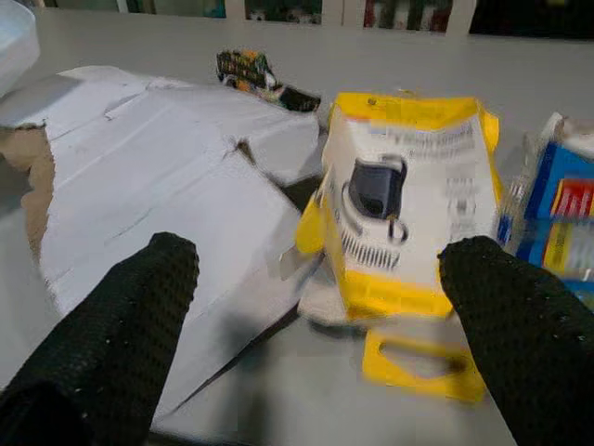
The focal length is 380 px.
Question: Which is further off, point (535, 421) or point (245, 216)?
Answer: point (245, 216)

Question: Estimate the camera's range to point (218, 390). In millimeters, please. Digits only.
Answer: 135

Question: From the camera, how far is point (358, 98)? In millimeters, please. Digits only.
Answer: 286

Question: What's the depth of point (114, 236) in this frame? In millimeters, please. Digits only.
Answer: 159

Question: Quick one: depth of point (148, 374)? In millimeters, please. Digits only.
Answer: 68

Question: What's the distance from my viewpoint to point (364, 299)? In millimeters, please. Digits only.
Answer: 144

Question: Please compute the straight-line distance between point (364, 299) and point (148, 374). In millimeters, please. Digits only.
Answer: 93

